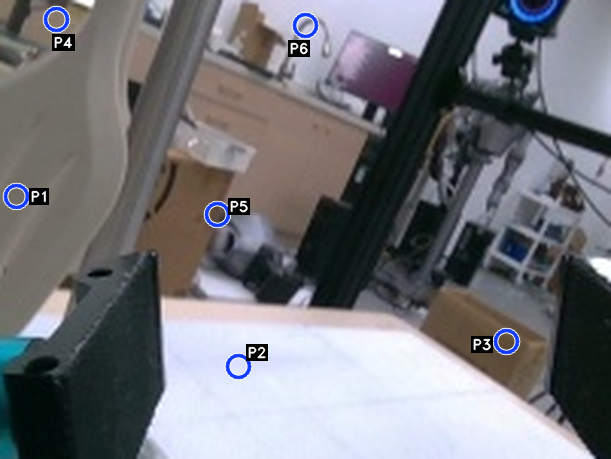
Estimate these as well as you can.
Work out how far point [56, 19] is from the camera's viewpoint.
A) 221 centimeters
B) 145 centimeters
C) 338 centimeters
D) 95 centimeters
A
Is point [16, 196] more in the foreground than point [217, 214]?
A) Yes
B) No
A
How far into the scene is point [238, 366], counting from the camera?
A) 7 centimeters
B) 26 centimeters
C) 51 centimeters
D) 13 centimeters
C
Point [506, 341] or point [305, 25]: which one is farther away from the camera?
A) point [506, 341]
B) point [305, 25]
B
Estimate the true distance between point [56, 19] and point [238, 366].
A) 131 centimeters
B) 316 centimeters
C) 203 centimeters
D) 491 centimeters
C
